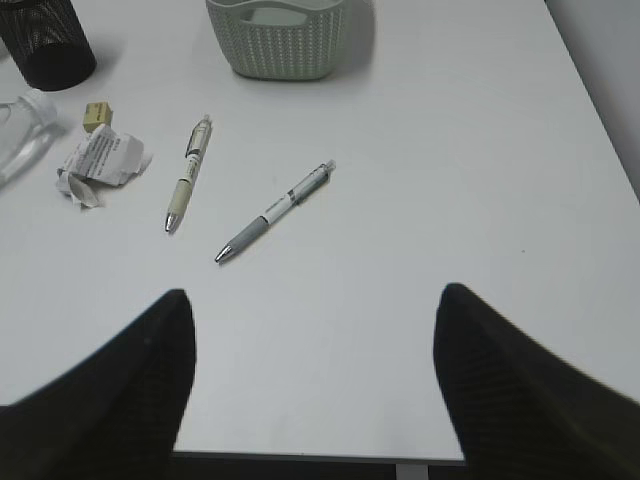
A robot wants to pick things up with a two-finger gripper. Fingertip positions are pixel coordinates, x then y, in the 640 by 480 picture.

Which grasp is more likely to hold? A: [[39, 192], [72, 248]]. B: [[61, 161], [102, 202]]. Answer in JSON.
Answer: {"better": "B", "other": "misses"}

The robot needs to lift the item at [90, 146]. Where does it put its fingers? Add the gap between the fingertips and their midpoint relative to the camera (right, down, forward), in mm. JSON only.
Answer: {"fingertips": [[53, 171], [153, 151]], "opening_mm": 86, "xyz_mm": [-194, -54, 441]}

